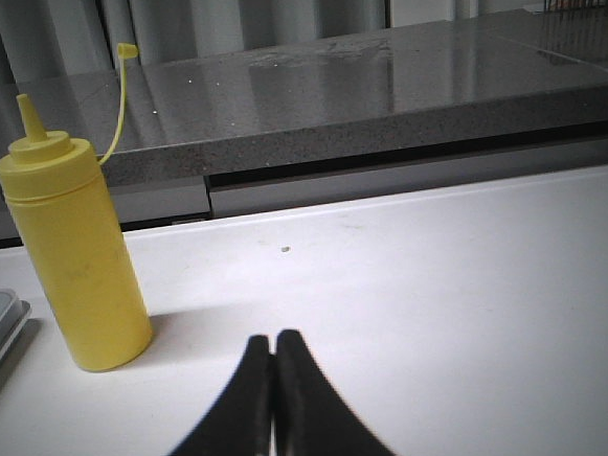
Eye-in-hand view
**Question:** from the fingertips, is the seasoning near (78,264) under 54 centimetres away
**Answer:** Yes

